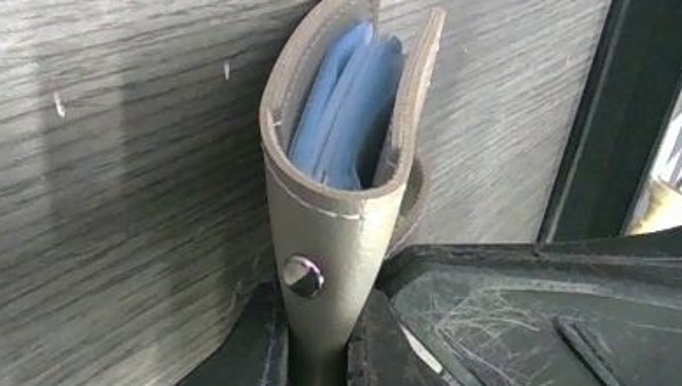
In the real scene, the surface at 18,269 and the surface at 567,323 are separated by 10.4 cm, point to point.
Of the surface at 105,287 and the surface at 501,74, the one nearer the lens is the surface at 105,287.
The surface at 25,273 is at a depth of 11.2 cm.
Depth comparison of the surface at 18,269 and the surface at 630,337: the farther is the surface at 630,337.
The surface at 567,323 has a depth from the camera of 15.4 cm.
